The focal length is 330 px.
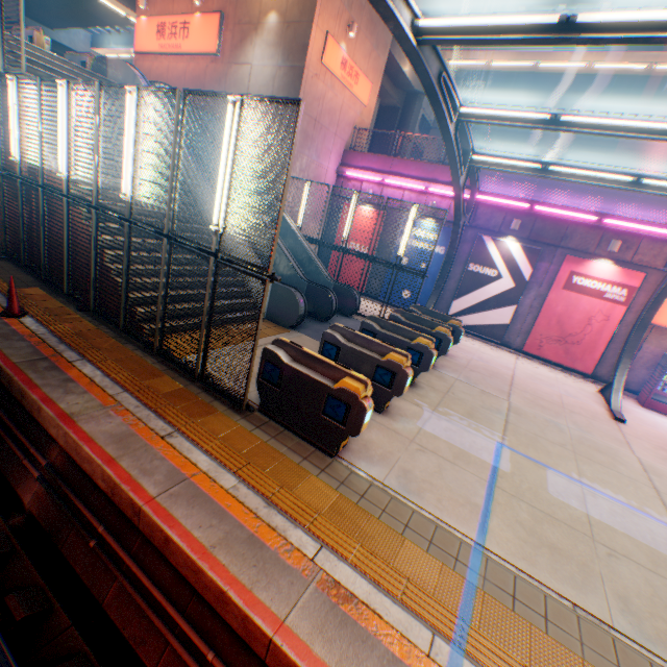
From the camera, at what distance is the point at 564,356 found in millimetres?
14102

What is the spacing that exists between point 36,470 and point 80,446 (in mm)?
1059

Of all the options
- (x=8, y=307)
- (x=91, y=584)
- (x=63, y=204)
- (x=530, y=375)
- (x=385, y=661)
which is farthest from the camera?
(x=530, y=375)

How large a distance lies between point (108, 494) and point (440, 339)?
346 inches

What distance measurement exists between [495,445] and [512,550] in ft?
9.11

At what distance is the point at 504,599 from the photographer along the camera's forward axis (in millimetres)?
3867

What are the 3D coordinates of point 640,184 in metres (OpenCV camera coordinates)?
(8.61, -4.16, 9.35)

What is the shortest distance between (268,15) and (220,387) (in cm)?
1649

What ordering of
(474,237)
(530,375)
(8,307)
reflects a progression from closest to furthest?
1. (8,307)
2. (530,375)
3. (474,237)

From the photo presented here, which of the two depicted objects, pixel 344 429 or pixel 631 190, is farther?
pixel 631 190

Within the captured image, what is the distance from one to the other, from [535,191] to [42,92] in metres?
16.4

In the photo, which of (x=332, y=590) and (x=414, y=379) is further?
(x=414, y=379)

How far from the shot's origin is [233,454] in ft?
16.2

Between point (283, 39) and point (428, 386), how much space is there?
50.2ft

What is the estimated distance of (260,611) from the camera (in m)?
3.15

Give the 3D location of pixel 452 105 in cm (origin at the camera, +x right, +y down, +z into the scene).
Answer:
(304, -581, 851)

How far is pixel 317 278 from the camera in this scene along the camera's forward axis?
14305mm

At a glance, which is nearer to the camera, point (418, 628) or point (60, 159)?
point (418, 628)

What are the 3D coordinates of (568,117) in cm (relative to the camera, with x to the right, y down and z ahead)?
(530, -487, 752)

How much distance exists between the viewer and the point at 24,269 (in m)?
9.80

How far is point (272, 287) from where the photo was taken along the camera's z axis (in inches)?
418

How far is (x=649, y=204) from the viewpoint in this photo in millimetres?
12203

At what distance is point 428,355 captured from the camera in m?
8.38
